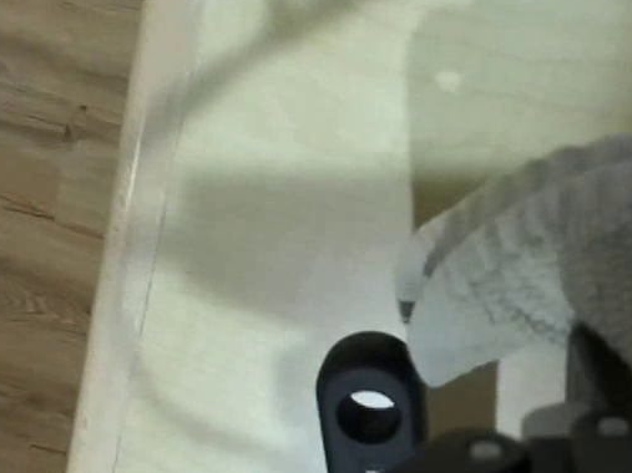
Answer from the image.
the point at (116, 52)/the point at (152, 448) closer to camera ... point at (152, 448)
camera depth of the point at (541, 102) (mm) ... 301
more distant of the point at (222, 137) / the point at (72, 88) ... point at (72, 88)
the point at (602, 81) depth estimate (mm) ... 294
the point at (525, 146) depth (mm) ... 308
real distance the point at (116, 52) to the point at (222, 137) (mm) ... 878
